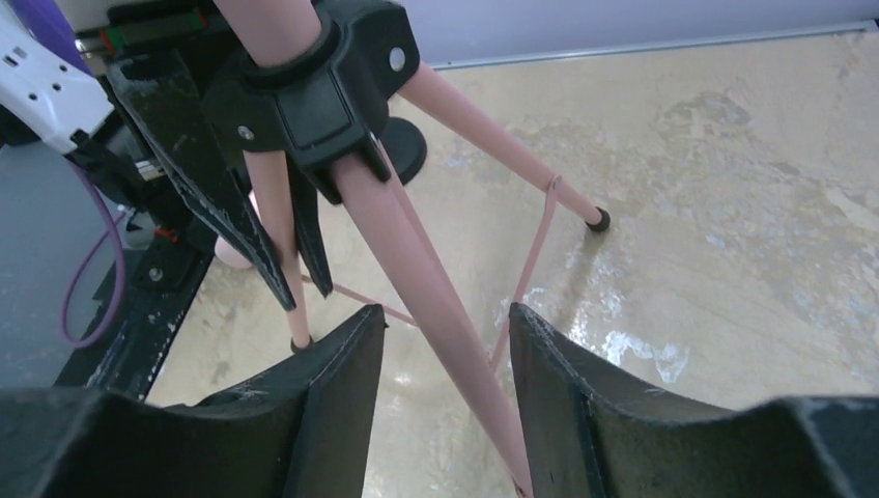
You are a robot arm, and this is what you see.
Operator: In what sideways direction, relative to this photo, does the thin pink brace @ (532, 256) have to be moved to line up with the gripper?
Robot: Left.
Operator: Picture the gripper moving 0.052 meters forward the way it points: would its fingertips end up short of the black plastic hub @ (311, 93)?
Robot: Nope.
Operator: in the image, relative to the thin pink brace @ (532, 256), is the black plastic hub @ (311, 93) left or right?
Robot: Left.
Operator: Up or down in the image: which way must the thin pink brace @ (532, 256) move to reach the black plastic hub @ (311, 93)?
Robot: Up.
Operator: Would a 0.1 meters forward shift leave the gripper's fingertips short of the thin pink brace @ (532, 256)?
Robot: Yep.
